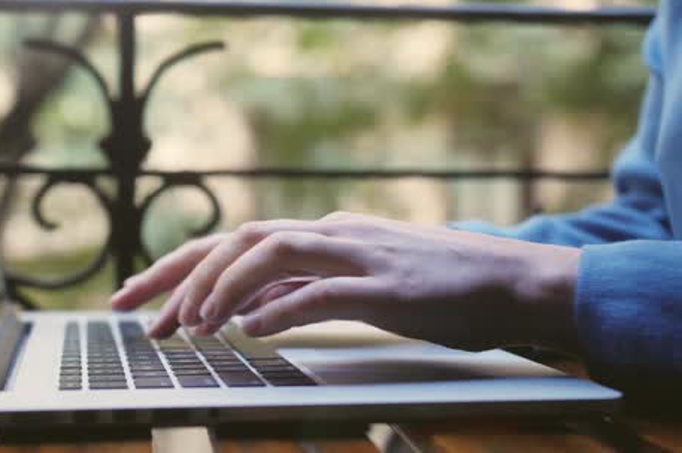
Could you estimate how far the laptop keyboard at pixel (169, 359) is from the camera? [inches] 18.1
